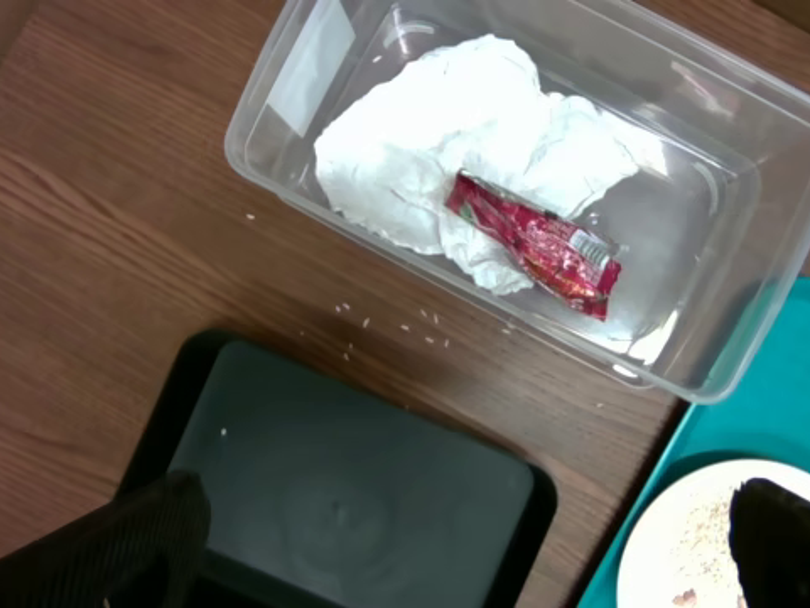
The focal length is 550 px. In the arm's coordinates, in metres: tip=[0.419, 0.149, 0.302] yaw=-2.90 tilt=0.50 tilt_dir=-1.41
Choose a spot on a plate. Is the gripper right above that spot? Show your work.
Plate: pixel (648, 581)
Where the gripper would land: (453, 370)
Error right in the picture ≈ 0.142 m
Error up in the picture ≈ -0.149 m
Picture right, in the arm's axes = (cos(yaw), sin(yaw)) = (cos(-2.90), sin(-2.90)) = (-0.971, -0.239)
Picture up, in the arm's axes = (-sin(yaw), cos(yaw)) = (0.239, -0.971)
Move = error right × picture right + error up × picture up = 0.142 × (-0.971, -0.239) + (-0.149) × (0.239, -0.971) = (-0.173, 0.111) m
Target = tip + move = (0.419, 0.149) + (-0.173, 0.111) = (0.246, 0.260) m
Length of the move = √((-0.173)² + 0.111²) = 0.206 m
Lined up (within 0.02 m)? 0.206 ≥ 0.02, so no
